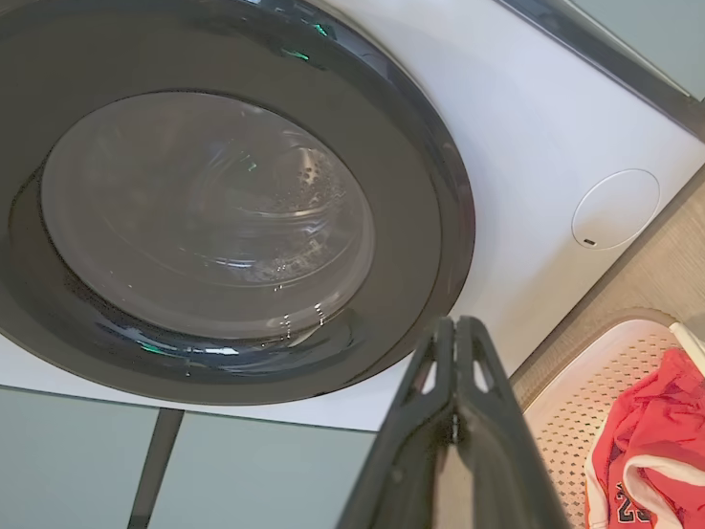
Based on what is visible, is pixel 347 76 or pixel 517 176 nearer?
pixel 347 76

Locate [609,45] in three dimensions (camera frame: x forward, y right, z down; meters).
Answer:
(0.397, 0.237, -0.206)

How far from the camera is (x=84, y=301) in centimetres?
54.5

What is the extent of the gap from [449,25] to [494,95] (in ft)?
0.239

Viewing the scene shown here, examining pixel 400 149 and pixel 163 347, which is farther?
pixel 163 347

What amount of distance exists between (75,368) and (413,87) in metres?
0.474

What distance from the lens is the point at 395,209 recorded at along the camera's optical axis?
456 mm

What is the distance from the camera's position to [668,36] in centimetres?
38.8

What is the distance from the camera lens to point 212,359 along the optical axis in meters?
0.607

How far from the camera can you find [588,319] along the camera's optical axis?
0.607 meters

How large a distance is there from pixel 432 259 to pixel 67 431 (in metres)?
0.554

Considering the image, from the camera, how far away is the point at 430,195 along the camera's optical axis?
434mm

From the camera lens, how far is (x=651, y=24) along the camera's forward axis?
383 millimetres

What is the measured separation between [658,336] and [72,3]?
0.531 metres

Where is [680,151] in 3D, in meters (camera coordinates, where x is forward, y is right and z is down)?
(0.447, 0.351, -0.123)

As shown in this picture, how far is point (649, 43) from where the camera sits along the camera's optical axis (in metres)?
0.393

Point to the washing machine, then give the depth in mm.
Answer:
(531, 121), 427 mm

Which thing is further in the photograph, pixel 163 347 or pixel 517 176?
pixel 163 347

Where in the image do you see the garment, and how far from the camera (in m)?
[664, 485], 0.378 m
